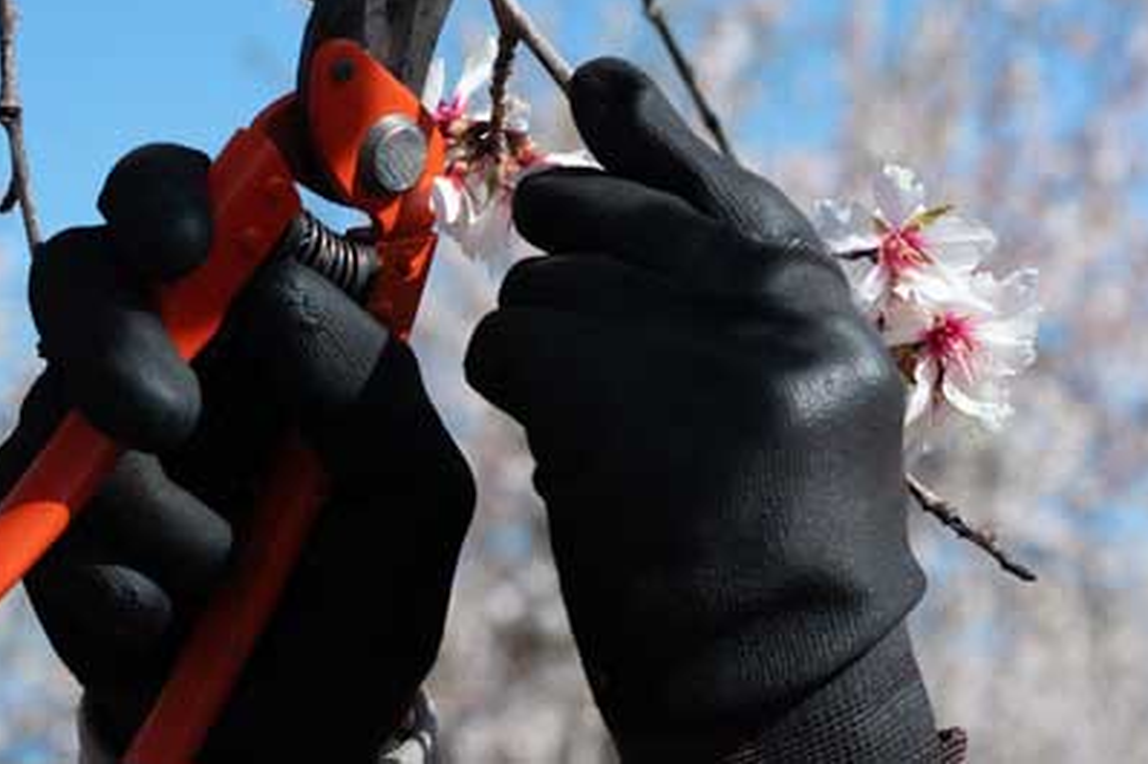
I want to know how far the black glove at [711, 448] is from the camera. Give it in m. 0.546 m
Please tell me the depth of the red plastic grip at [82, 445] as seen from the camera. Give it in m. 0.550 m
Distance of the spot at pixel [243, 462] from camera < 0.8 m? yes
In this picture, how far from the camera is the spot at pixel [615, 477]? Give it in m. 0.548 m
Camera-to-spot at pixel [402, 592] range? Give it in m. 0.580 m
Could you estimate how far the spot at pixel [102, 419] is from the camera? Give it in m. 0.537 m
